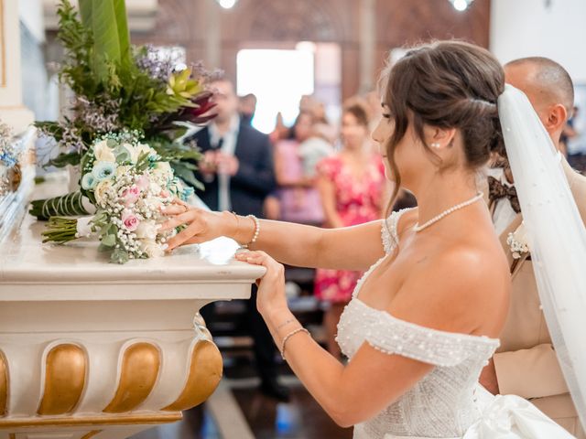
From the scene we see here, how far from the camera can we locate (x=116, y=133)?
2.70 metres

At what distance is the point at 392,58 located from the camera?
2115 millimetres

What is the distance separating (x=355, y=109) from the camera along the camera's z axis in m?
5.68

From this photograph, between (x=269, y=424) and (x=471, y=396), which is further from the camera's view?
(x=269, y=424)

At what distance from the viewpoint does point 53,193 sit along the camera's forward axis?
3.44 meters

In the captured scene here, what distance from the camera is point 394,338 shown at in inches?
69.3

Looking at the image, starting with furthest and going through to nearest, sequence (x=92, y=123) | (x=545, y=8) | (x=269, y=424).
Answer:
(x=545, y=8)
(x=269, y=424)
(x=92, y=123)

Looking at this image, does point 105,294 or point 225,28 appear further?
point 225,28

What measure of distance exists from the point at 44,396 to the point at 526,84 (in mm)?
1518

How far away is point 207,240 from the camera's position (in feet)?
7.42

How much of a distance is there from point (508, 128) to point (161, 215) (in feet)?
2.60

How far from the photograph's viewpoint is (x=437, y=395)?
1.95 m

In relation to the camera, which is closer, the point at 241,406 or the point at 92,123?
the point at 92,123

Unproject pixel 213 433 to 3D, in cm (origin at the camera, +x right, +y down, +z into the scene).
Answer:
(-42, 114, 475)

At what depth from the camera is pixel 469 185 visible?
1922 millimetres

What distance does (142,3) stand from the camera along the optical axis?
757 centimetres

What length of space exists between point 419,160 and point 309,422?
10.8 feet

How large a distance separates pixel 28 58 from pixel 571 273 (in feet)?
12.1

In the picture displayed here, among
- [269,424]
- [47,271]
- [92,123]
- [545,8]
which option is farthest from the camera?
[545,8]

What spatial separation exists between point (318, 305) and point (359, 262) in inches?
174

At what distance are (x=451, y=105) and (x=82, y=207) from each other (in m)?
1.08

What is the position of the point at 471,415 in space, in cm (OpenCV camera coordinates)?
(41, 45, 205)

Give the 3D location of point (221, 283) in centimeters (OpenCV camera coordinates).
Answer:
(-15, 13, 184)
